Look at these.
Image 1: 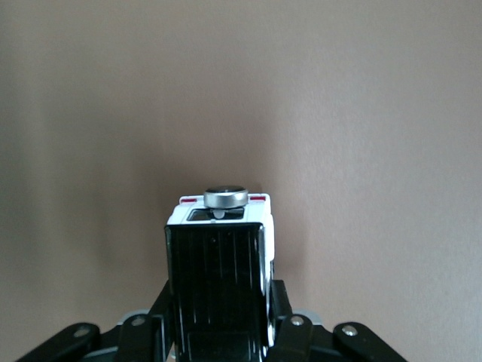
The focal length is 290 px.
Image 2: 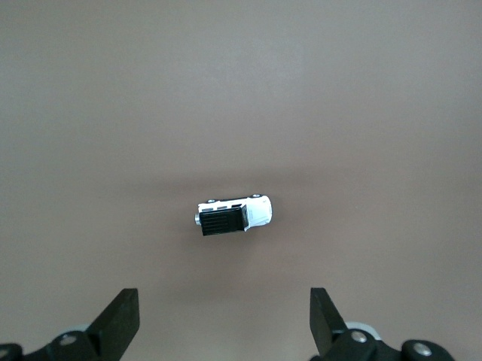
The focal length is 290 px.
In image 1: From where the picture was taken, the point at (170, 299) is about 0.135 metres away.
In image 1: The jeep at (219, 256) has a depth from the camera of 0.119 metres.
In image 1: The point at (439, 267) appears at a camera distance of 0.167 metres.
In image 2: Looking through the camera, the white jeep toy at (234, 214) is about 0.484 metres away.
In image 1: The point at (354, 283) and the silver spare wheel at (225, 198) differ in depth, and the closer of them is the silver spare wheel at (225, 198).
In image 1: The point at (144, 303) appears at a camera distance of 0.179 metres.
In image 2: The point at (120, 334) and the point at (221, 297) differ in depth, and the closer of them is the point at (120, 334).
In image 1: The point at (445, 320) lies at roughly 0.171 metres from the camera.
